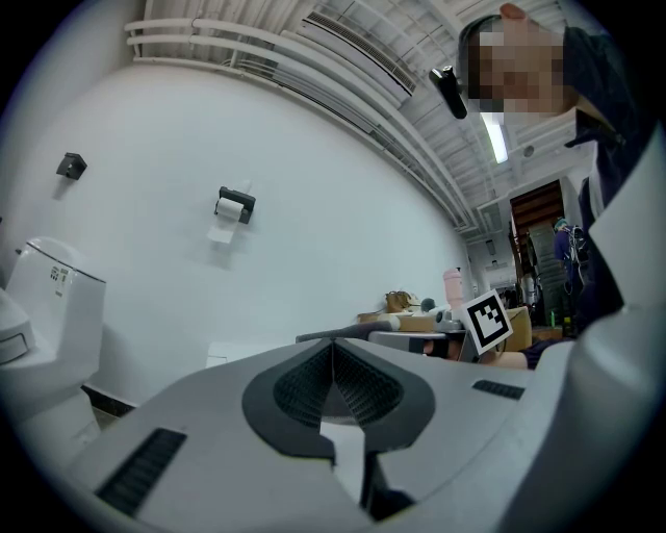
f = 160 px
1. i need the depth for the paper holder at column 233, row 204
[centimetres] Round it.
roughly 57 centimetres
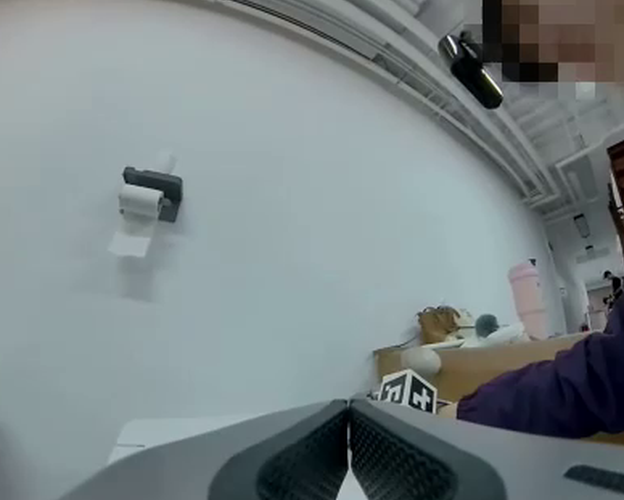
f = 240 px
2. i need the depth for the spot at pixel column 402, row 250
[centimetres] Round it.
roughly 115 centimetres
